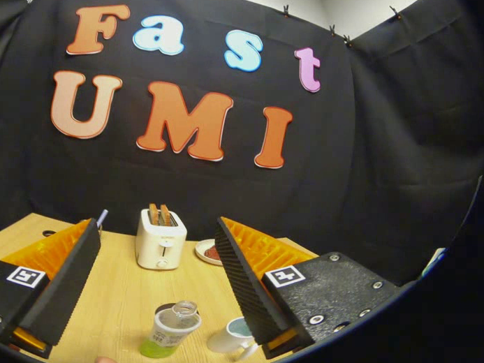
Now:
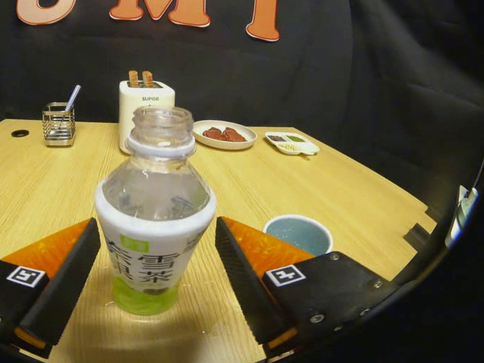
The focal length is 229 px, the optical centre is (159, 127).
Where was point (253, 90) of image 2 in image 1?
[253, 211]
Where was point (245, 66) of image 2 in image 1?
[248, 192]
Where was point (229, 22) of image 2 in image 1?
[240, 154]
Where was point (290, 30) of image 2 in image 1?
[294, 154]
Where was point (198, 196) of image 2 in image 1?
[191, 326]
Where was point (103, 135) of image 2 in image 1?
[122, 247]
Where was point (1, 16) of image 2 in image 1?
[35, 112]
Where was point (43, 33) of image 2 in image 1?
[75, 144]
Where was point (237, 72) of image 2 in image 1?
[241, 198]
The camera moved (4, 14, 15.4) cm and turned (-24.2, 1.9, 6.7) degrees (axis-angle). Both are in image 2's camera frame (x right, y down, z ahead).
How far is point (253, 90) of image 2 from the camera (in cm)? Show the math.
In image 1: (253, 211)
Lens distortion: too large to triangulate
Estimated depth ≈ 81.6 cm
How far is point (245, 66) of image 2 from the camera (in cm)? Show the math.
In image 1: (248, 192)
Lens distortion: too large to triangulate
Estimated depth ≈ 78.3 cm
